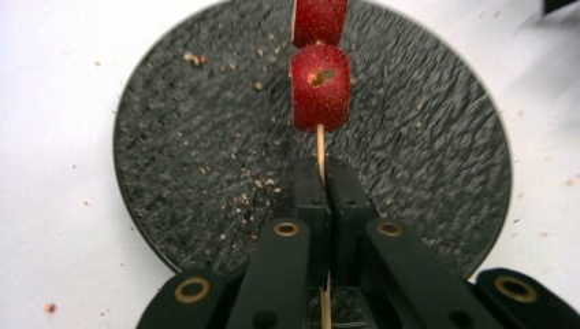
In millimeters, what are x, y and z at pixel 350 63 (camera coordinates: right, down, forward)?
(40, -67, 197)

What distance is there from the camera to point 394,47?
0.200 meters

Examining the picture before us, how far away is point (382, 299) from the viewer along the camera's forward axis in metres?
0.068

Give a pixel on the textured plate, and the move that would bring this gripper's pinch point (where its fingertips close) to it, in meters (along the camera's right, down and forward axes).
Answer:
[170,156], offset (-0.069, -0.011, 0.034)

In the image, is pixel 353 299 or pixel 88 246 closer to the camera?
pixel 353 299

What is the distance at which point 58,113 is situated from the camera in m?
0.173

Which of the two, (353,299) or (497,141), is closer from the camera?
(353,299)

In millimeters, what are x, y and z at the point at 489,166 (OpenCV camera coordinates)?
(105, 1, 157)

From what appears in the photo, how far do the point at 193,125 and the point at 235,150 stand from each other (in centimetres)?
2.7

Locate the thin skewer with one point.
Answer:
(320, 145)

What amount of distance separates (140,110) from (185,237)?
73mm

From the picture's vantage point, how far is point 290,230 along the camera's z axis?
73 mm

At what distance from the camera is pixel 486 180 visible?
15.3 cm

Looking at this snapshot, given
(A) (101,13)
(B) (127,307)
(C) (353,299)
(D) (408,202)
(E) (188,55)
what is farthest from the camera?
(A) (101,13)

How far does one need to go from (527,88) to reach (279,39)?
0.600ft

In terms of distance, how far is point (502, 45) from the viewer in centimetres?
23.5

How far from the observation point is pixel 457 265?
0.425 feet

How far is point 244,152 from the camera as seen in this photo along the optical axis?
0.160 m

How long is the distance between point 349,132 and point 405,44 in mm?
79
